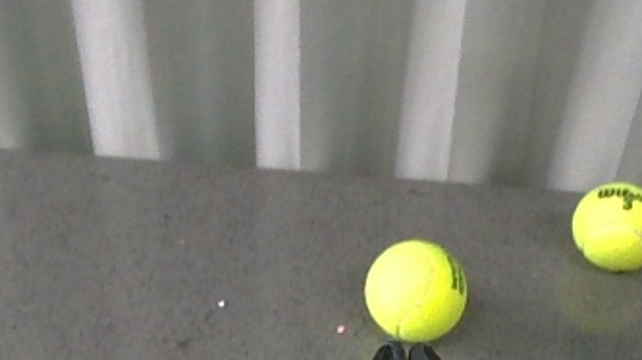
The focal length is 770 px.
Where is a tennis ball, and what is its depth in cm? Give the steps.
Pixel: (415, 283)
Endpoints: (380, 255), (452, 327)
Size in pixels = sqrt((452 - 380)**2 + (327 - 255)**2) = 102 px
True size ~ 6.6 cm
Depth = focal length * true size / size in pixels = 770 * 6.6 / 102 = 49.8 cm
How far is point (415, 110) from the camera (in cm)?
69.2
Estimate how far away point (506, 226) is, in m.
0.661
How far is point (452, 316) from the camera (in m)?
0.499
